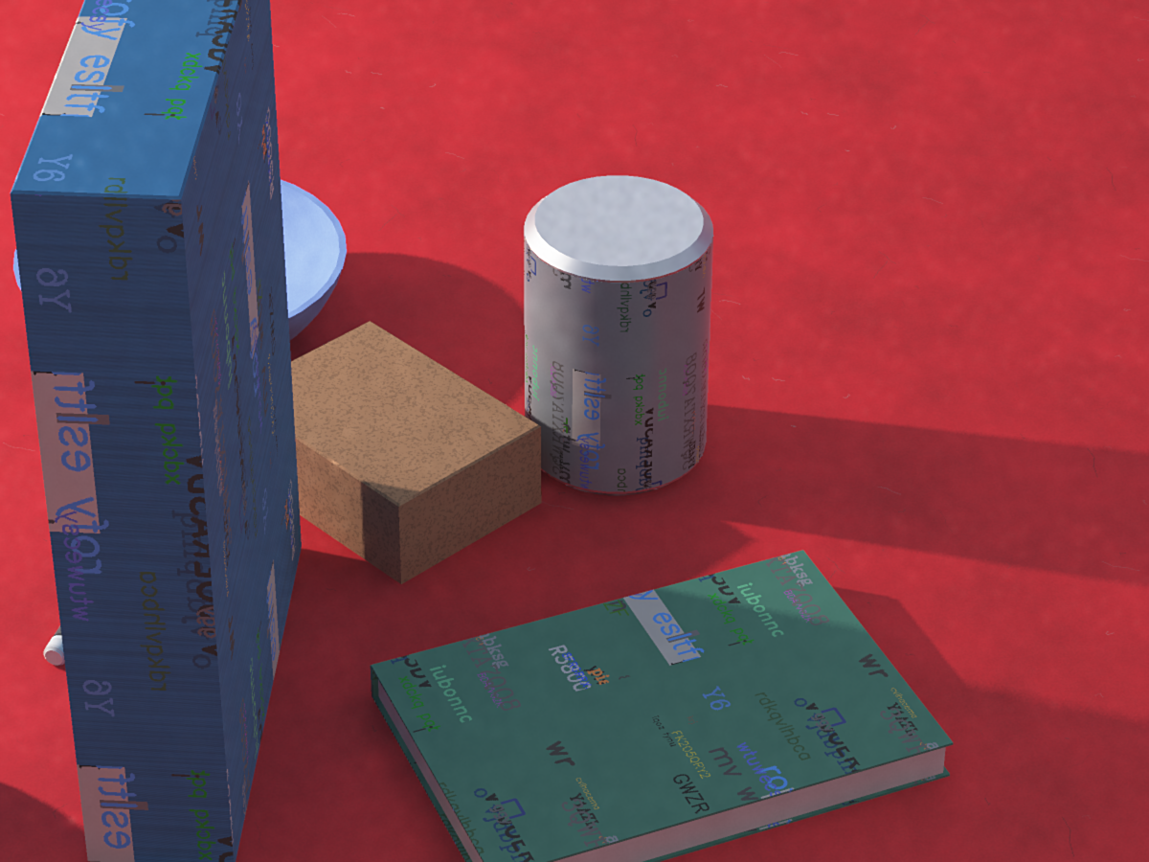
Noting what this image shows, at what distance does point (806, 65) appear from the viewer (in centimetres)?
155.8

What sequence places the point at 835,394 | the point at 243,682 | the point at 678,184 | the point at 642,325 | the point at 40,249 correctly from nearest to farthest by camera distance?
the point at 40,249 < the point at 243,682 < the point at 642,325 < the point at 835,394 < the point at 678,184

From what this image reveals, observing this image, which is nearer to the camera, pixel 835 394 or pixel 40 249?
pixel 40 249

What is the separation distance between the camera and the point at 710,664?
45.94 inches

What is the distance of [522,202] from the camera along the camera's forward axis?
145.4cm

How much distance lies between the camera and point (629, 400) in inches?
48.95

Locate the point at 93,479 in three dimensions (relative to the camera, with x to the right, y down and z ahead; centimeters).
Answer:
(-15.2, 1.5, 100.4)

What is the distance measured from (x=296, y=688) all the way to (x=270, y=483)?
0.08 metres

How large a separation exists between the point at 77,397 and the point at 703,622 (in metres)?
0.30

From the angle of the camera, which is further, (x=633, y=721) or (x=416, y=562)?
(x=416, y=562)

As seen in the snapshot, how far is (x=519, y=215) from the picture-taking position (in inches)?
56.89

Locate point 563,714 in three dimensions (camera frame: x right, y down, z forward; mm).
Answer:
(-4, 102, 1144)

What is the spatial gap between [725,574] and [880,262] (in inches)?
10.05

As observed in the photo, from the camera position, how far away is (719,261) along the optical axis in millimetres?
1415

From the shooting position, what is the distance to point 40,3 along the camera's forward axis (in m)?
1.60

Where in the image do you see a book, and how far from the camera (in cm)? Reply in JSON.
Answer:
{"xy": [659, 720], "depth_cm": 114.1}

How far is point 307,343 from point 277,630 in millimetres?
208

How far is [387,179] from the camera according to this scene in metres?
1.47
